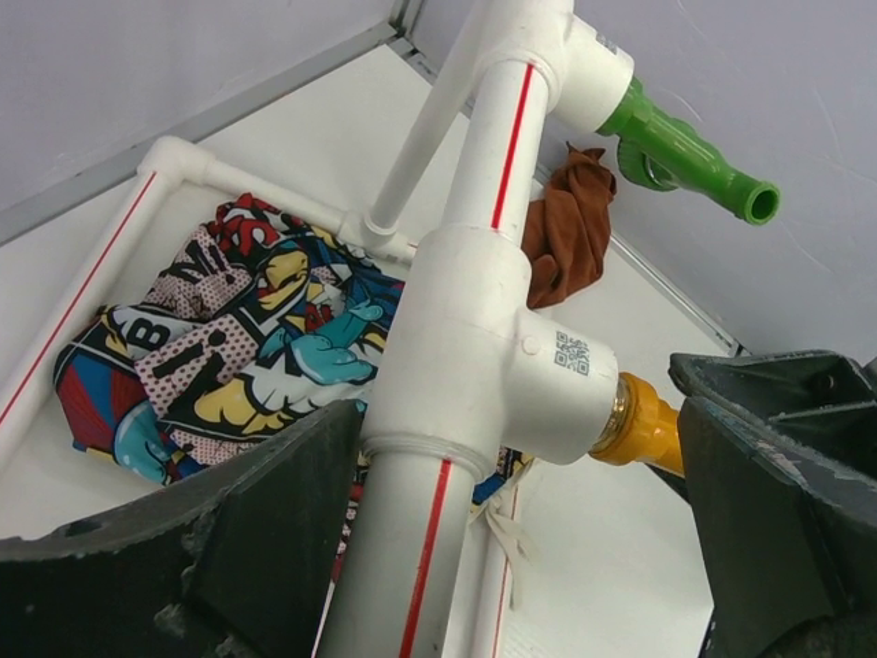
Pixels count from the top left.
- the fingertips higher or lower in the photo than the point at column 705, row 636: higher
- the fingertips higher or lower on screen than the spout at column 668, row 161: lower
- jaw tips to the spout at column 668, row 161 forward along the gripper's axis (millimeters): 148
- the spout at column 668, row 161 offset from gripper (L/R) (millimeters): right 68
